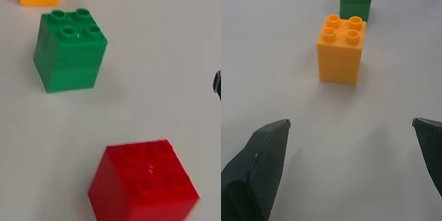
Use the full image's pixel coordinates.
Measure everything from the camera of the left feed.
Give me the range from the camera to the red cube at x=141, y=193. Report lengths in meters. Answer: 0.17 m.
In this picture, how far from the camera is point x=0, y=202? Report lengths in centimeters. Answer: 20 cm.
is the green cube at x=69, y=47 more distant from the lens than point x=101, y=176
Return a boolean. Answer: True
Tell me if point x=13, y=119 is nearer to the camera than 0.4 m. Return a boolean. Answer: True
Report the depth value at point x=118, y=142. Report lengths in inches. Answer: 9 in.
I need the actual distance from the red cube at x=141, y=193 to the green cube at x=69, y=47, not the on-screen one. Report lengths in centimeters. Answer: 9 cm.
